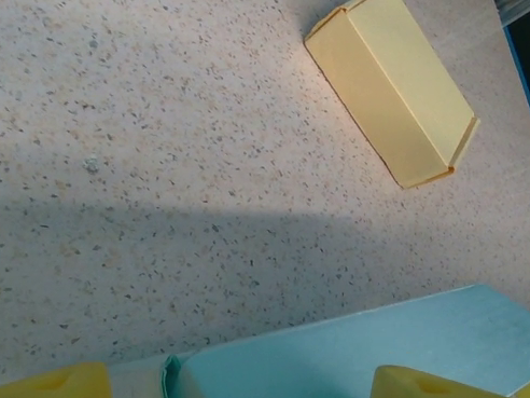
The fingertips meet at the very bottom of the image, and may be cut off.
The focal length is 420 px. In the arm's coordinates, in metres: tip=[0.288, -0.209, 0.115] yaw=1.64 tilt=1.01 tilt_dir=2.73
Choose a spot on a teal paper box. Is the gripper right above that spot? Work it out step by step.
Teal paper box: pixel (320, 368)
Where the gripper would land: (237, 386)
Error right in the picture ≈ 0.025 m
Error up in the picture ≈ 0.005 m
Picture right, in the arm's axes = (cos(yaw), sin(yaw)) = (cos(1.64), sin(1.64)) = (-0.069, 0.998)
Picture up, in the arm's axes = (-sin(yaw), cos(yaw)) = (-0.998, -0.069)
Move = error right * picture right + error up * picture up = 0.025 * (-0.069, 0.998) + 0.005 * (-0.998, -0.069) = (-0.007, 0.025) m
Goal = tip + move = (0.288, -0.209) + (-0.007, 0.025) = (0.281, -0.184) m
Length of the move = sqrt((-0.007)^2 + 0.025^2) = 0.026 m
Lined up (within 0.02 m)? 0.026 >= 0.02, so no
